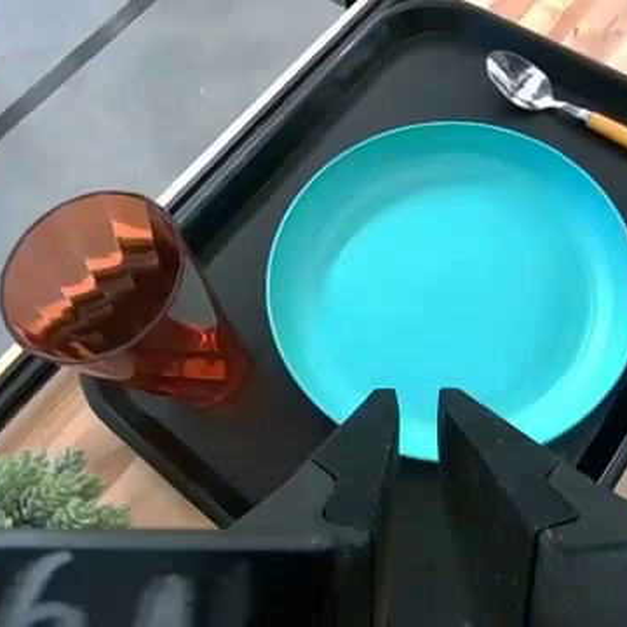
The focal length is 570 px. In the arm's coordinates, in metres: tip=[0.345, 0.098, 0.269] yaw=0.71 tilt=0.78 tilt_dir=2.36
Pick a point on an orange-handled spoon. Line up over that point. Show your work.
Orange-handled spoon: pixel (596, 119)
Where the gripper would land: (423, 527)
Error right in the image ≈ 0.152 m
Error up in the image ≈ 0.307 m
Image right, in the arm's axes = (cos(yaw), sin(yaw)) = (cos(0.71), sin(0.71)) = (0.758, 0.652)
Image up, in the arm's axes = (-sin(yaw), cos(yaw)) = (-0.652, 0.758)
Move = error right × image right + error up × image up = 0.152 × (0.758, 0.652) + 0.307 × (-0.652, 0.758) = (-0.085, 0.332) m
New position = tip + move = (0.345, 0.098) + (-0.085, 0.332) = (0.260, 0.430) m
Length of the move = √((-0.085)² + 0.332²) = 0.343 m
Lined up before the move (within 0.02 m)? 0.343 ≥ 0.02, so no
